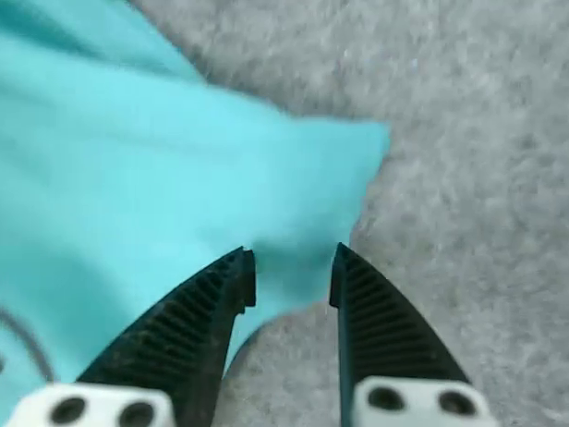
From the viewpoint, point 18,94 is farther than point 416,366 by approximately 46 mm.
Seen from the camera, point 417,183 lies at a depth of 142 mm.
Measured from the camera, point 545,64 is 125 mm away.
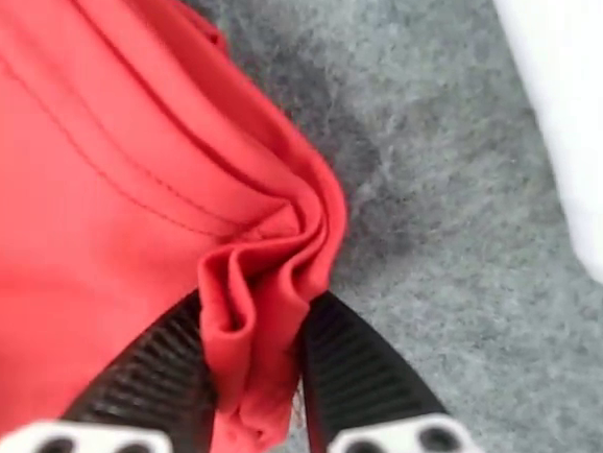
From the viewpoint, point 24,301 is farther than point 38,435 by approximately 56 mm.
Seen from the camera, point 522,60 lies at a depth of 100 mm.
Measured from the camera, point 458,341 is 125 mm away.
